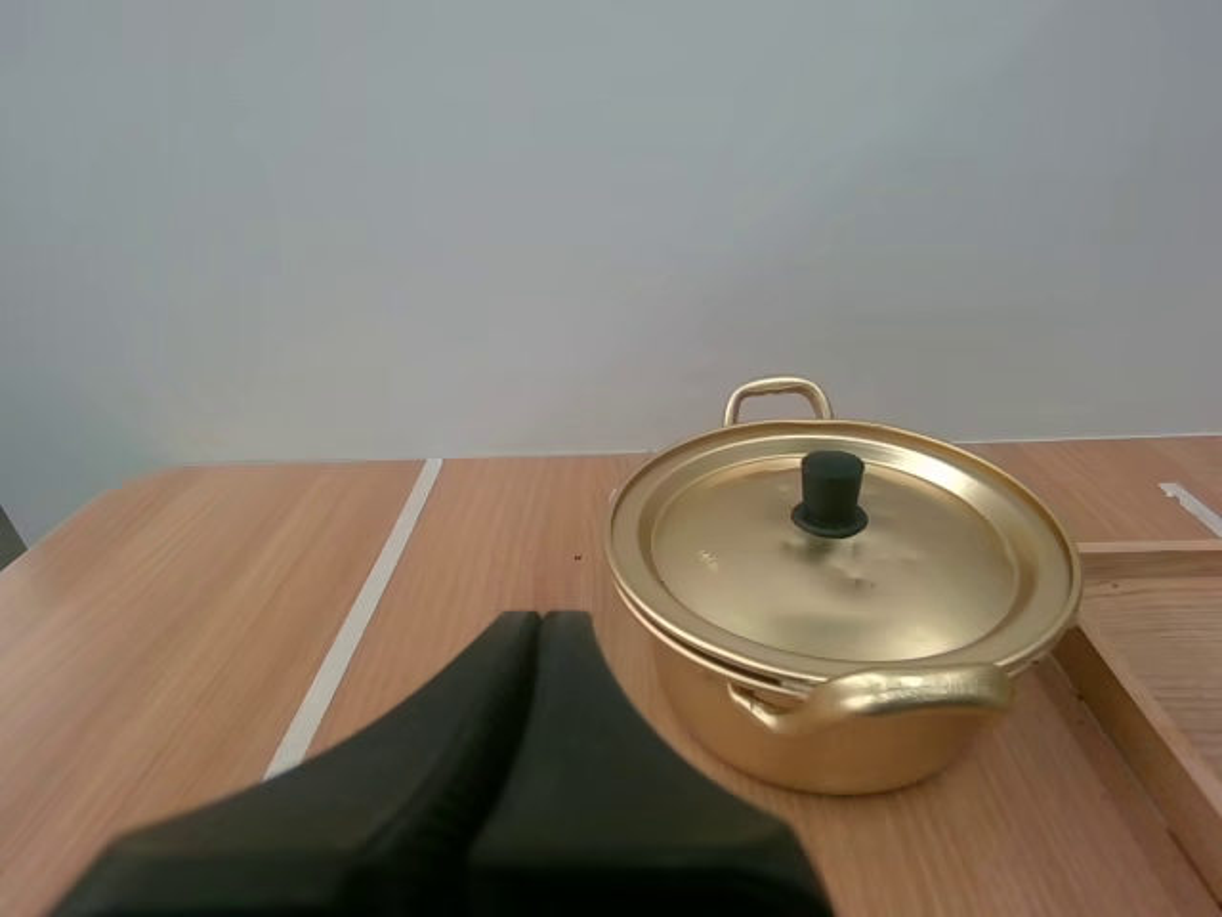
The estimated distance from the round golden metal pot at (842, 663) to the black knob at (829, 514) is 0.066 m.
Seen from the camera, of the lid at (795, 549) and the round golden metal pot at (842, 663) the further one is the lid.
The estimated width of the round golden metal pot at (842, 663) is 0.163 m.
